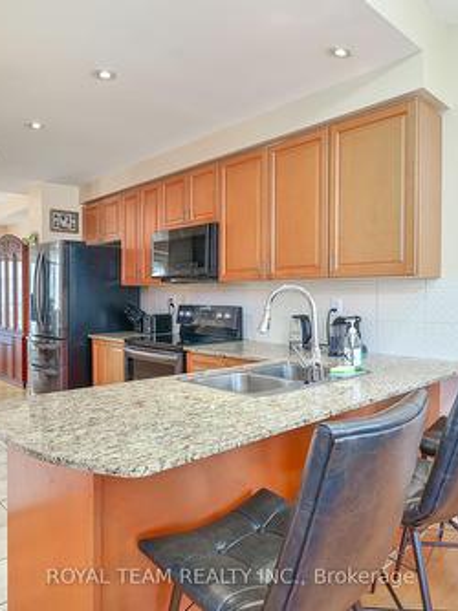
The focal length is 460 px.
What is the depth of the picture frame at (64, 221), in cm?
505.1
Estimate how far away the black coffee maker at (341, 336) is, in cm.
283.6
